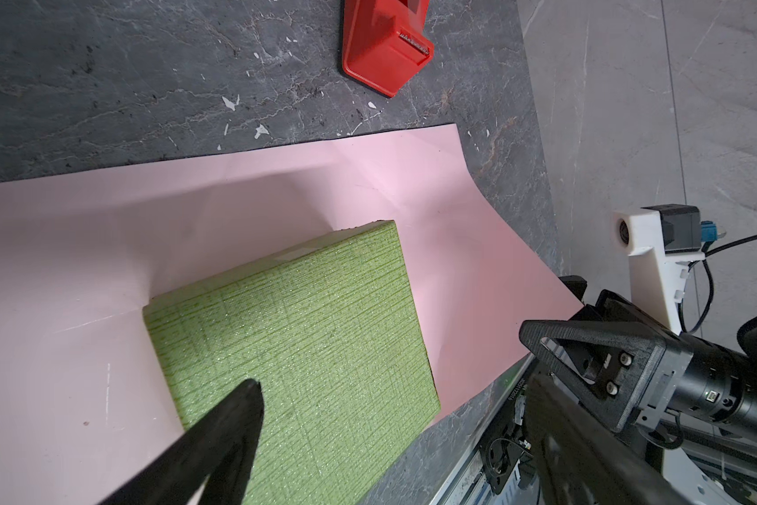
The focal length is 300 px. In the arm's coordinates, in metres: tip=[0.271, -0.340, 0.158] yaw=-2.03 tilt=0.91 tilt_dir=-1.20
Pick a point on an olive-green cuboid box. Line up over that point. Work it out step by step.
Olive-green cuboid box: pixel (303, 321)
Spot straight below the gripper: (298, 357)
Error right in the picture ≈ 0.001 m
Error up in the picture ≈ 0.016 m
Picture right, in the arm's axes = (cos(yaw), sin(yaw)) = (cos(-2.03), sin(-2.03)) = (-0.443, -0.896)
Picture up, in the arm's axes = (-sin(yaw), cos(yaw)) = (0.896, -0.443)
Move = error right × picture right + error up × picture up = 0.001 × (-0.443, -0.896) + 0.016 × (0.896, -0.443) = (0.014, -0.008) m
New position = tip + move = (0.271, -0.340) + (0.014, -0.008) = (0.285, -0.348) m
Distance to move = √(0.014² + (-0.008)²) = 0.016 m
Lined up already (within 0.02 m)? 0.016 < 0.02, so yes
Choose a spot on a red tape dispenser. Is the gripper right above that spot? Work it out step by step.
Red tape dispenser: pixel (388, 50)
Spot straight below the gripper: (298, 357)
Error right in the picture ≈ 0.072 m
Error up in the picture ≈ 0.202 m
Picture right, in the arm's axes = (cos(yaw), sin(yaw)) = (cos(-2.03), sin(-2.03)) = (-0.443, -0.896)
Picture up, in the arm's axes = (-sin(yaw), cos(yaw)) = (0.896, -0.443)
Move = error right × picture right + error up × picture up = 0.072 × (-0.443, -0.896) + 0.202 × (0.896, -0.443) = (0.149, -0.154) m
New position = tip + move = (0.271, -0.340) + (0.149, -0.154) = (0.420, -0.494) m
Distance to move = √(0.149² + (-0.154)²) = 0.214 m
Lined up (within 0.02 m)? 0.214 ≥ 0.02, so no
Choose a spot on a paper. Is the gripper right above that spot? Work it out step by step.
Paper: pixel (89, 242)
Spot straight below the gripper: (298, 357)
Error right in the picture ≈ -0.082 m
Error up in the picture ≈ 0.053 m
Picture right, in the arm's axes = (cos(yaw), sin(yaw)) = (cos(-2.03), sin(-2.03)) = (-0.443, -0.896)
Picture up, in the arm's axes = (-sin(yaw), cos(yaw)) = (0.896, -0.443)
Move = error right × picture right + error up × picture up = -0.082 × (-0.443, -0.896) + 0.053 × (0.896, -0.443) = (0.084, 0.050) m
New position = tip + move = (0.271, -0.340) + (0.084, 0.050) = (0.355, -0.290) m
Distance to move = √(0.084² + 0.050²) = 0.098 m
Lined up (within 0.02 m)? 0.098 ≥ 0.02, so no
